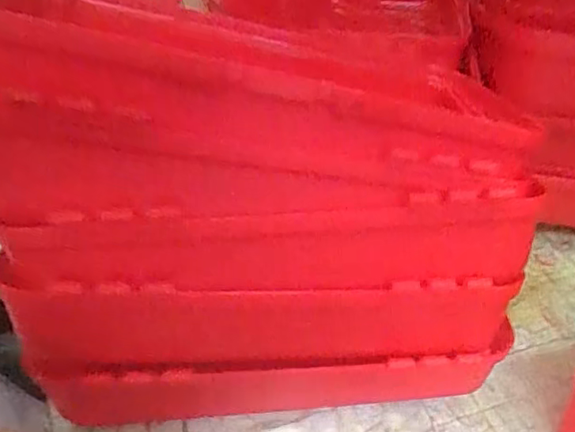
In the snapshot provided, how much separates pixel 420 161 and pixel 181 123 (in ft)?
0.451

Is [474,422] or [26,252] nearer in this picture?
[26,252]

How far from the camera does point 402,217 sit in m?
0.356

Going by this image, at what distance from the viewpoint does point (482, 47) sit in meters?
0.632

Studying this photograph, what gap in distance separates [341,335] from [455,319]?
0.079m

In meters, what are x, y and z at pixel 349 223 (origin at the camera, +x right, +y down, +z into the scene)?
(0.039, 0.005, 0.358)

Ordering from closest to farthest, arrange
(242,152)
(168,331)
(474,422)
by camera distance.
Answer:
(242,152) < (168,331) < (474,422)

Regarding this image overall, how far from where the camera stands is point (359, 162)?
0.345 meters

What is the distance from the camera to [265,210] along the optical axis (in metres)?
0.350

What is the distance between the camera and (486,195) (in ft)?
1.157

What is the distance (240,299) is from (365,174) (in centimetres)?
10.9

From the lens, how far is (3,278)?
0.358 metres

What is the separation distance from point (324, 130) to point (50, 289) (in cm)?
18.3

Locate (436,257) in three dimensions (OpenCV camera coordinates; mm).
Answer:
(96, 26, 361)

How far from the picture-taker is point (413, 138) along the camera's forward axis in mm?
341

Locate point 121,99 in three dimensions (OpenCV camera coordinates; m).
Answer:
(-0.085, -0.059, 0.324)

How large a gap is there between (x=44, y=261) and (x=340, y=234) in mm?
171

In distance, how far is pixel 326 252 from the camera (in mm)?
362

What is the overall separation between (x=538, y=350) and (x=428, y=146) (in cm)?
27.6

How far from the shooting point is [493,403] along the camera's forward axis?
45.4 centimetres

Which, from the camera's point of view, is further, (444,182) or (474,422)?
(474,422)

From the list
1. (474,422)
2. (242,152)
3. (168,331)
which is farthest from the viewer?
(474,422)
